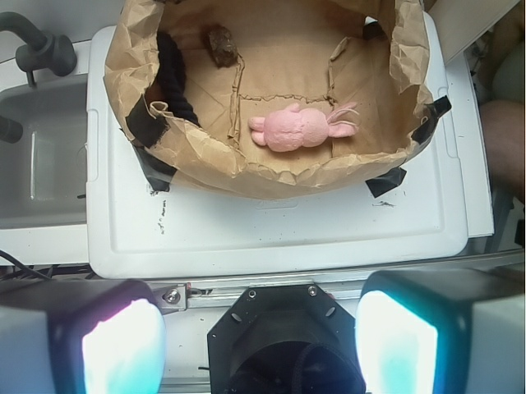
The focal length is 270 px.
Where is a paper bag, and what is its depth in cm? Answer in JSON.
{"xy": [309, 52], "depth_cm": 30.8}
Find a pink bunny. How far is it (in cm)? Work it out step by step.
Position in the image: (289, 129)
Edge pixels: (302, 110), (308, 146)
Size in the image = √((308 - 302)² + (146 - 110)²) = 36 px
Real size ≈ 3.6 cm
Distance from the camera = focal length × real size / size in the image = 270 × 3.6 / 36 = 27.0 cm
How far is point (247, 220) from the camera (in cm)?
29.2
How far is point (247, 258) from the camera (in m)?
0.287
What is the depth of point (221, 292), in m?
0.287
